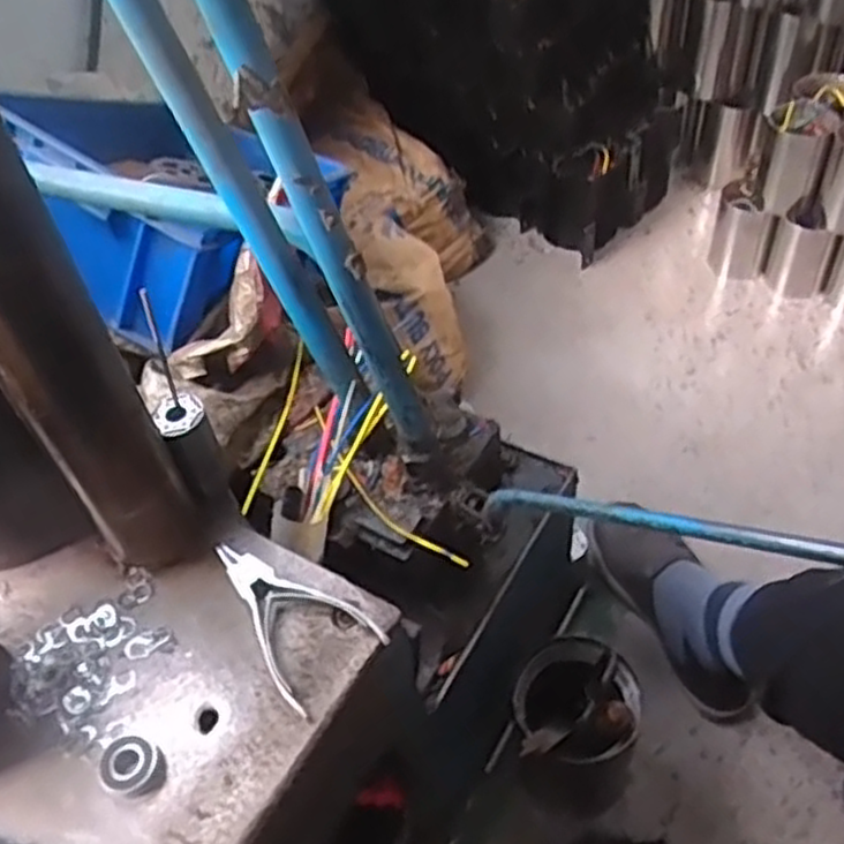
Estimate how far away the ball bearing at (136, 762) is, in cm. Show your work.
Edge pixels: (98, 766), (167, 766)
Actual size parallel to the image plane ≈ 3.9 cm
Size in pixels = 167 - 98 = 69 px
Focal length ≈ 860 px
Distance = focal length * actual size / size in pixels = 860 * 3.9 / 69 = 48.6 cm
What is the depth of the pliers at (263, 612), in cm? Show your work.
Edge pixels: (216, 547), (388, 644)
Actual size parallel to the image plane ≈ 12.6 cm
Size in pixels = sqrt((388 - 216)^2 + (644 - 547)^2) = 197 px
Distance = focal length * actual size / size in pixels = 860 * 12.6 / 197 = 55.0 cm
